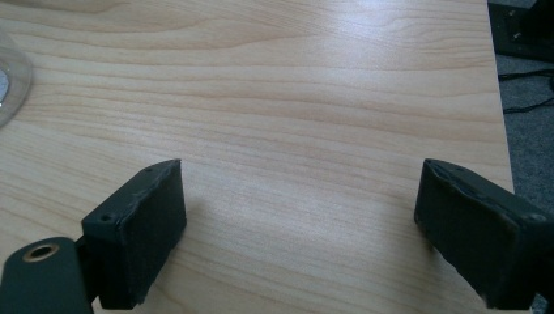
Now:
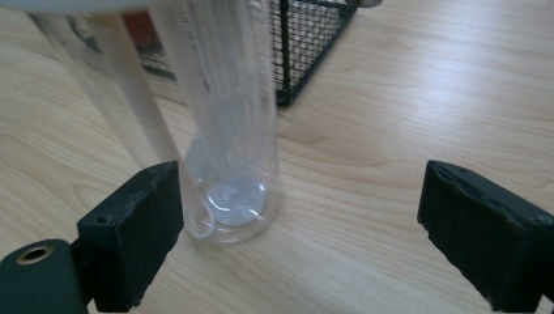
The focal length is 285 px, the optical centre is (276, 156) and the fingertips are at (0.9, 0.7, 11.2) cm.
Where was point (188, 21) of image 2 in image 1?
out of view
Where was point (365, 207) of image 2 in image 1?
[157, 79]
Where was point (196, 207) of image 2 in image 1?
out of view
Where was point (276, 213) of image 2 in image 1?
[20, 106]
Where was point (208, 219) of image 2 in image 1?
out of view
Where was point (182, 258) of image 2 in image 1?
out of view
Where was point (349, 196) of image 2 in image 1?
[138, 69]
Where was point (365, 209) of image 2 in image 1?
[156, 82]
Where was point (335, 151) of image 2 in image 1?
[129, 17]
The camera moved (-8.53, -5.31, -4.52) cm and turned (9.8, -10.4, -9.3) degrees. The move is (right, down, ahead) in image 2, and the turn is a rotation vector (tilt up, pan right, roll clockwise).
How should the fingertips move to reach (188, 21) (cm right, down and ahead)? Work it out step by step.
Match in image 1: out of view, so can't triangulate
Estimated depth ≈ 11.2 cm
Right of the camera = (x - centre x) * depth / focal length = (188 - 276) * 11.2 / 285 = -3.5 cm
Down from the camera = (y - centre y) * depth / focal length = (21 - 156) * 11.2 / 285 = -5.3 cm
From the fingertips = (right, down, depth) - fingertips = (-3.5, -5.3, 11.2) - (0.9, 0.7, 11.2) = (-4.4, -6.0, 0.0) cm
Between the fingers? no
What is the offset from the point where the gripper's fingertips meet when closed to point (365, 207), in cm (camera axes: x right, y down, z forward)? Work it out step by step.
Match in image 1: (157, 79)
Lens distortion: small
With the camera's turn undone = (157, 79) rotated by (-9.8, 10.4, 9.3) degrees = (226, 119)
Parallax in x = 226 - 365 = -139 px
Pixels from centre = 226 - 276 = -50 px
Depth = (focal length * move right - pixels from centre * move ahead) / parallax = (285 * (-8.53) - (-50) * (-4.52)) / (-139) = (-2431.05 - 226) / (-139) = -2657.05 / (-139) = 19.1 cm
Right of the camera = (x - centre x) * depth / focal length = (365 - 276) * 19.1 / 285 = 6.0 cm
Down from the camera = (y - centre y) * depth / focal length = (207 - 156) * 19.1 / 285 = 3.4 cm
From the fingertips = (right, down, depth) - fingertips = (6.0, 3.4, 19.1) - (0.9, 0.7, 11.2) = (5.1, 2.7, 7.9) cm
Between the fingers? no
